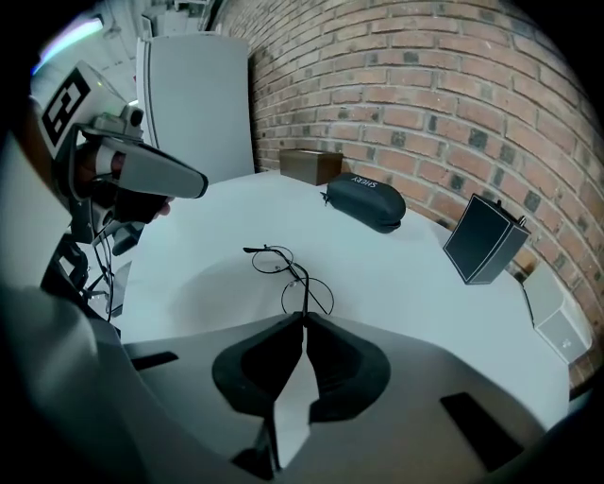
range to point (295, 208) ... 304 mm
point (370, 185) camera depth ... 220 mm
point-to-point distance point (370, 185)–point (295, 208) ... 157 mm
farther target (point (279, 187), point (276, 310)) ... point (279, 187)
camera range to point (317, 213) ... 289 mm
